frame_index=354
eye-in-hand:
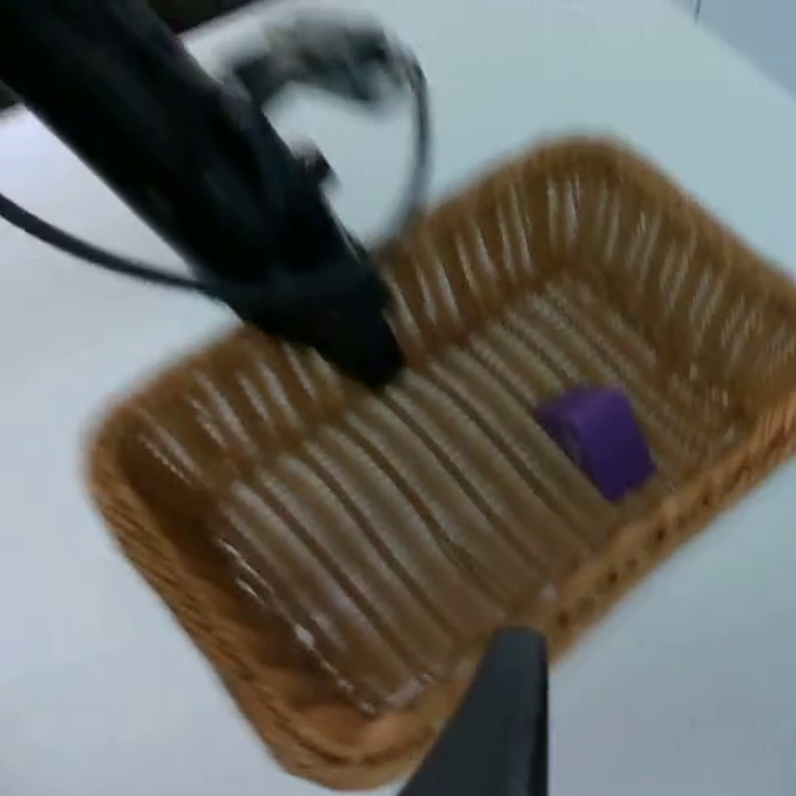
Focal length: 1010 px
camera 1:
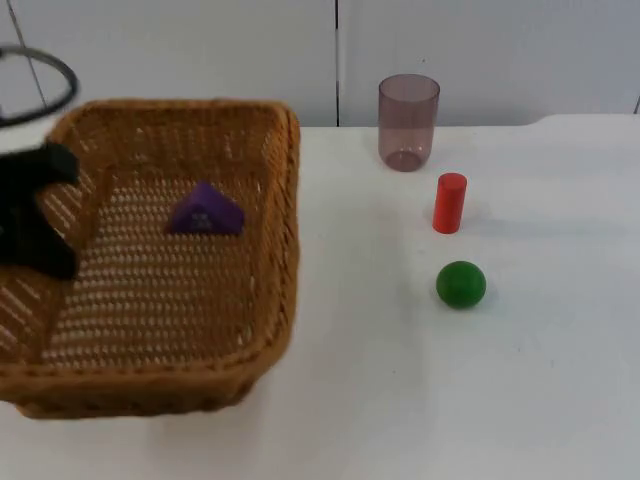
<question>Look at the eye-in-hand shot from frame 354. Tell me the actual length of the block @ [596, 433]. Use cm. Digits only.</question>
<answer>6.9</answer>
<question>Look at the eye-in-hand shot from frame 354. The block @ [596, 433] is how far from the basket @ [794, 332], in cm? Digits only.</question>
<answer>11.7</answer>
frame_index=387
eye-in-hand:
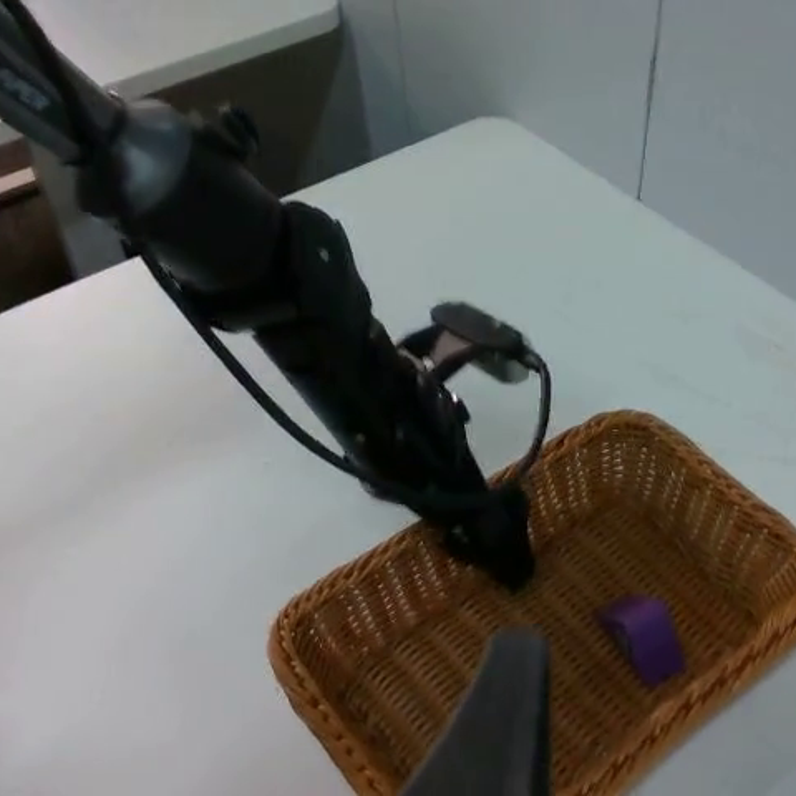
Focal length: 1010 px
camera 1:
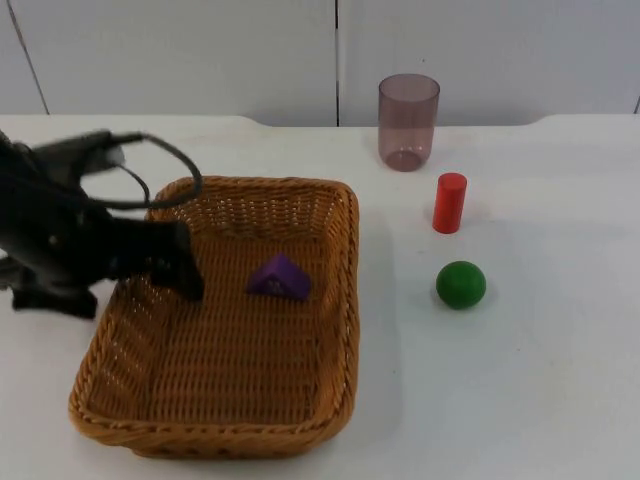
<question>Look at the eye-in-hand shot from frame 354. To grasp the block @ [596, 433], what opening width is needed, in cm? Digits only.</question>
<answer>4.6</answer>
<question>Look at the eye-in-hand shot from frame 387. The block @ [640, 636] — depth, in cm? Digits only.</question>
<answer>60.1</answer>
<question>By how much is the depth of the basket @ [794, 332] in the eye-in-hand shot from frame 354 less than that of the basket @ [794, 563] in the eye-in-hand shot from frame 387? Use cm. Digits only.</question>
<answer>9.1</answer>
